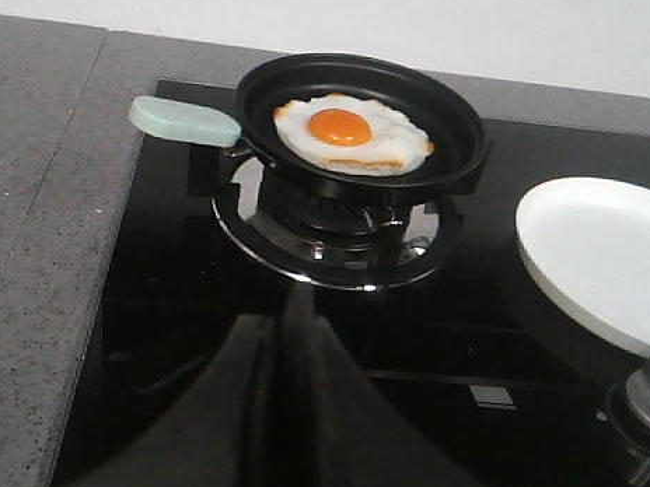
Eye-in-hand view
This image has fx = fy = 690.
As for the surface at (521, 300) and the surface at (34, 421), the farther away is the surface at (521, 300).
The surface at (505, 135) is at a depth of 639 mm.
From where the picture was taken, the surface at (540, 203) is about 524 mm away.
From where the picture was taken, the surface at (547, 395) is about 402 mm away.
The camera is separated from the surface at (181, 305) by 402 mm.
